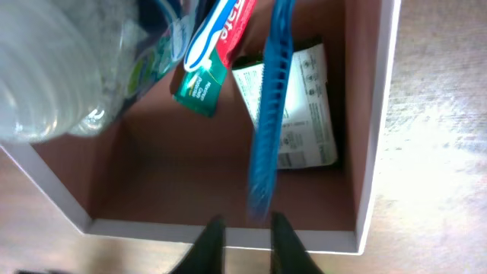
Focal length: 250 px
Input: How would the fingertips need to move, in cm along the camera axes x right, y down, z forward, to reach the blue comb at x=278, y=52? Give x, y, z.
Output: (1.9, -7.6, 2.8)
